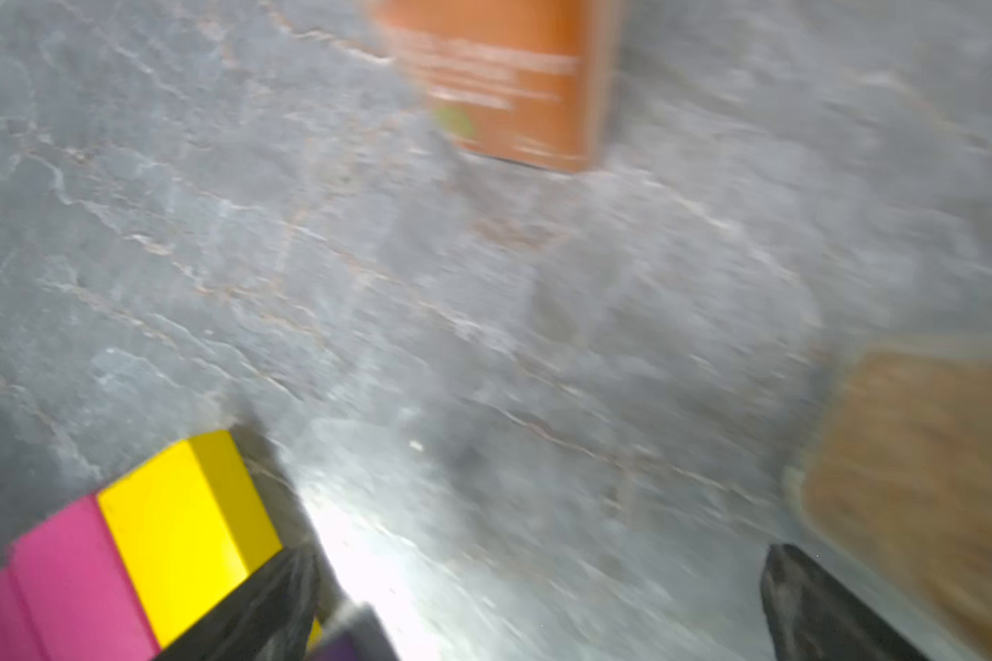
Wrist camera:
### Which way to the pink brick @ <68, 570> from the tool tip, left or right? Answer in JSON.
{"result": "left"}

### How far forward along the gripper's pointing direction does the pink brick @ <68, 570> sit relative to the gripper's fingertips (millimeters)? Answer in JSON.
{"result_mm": 17}

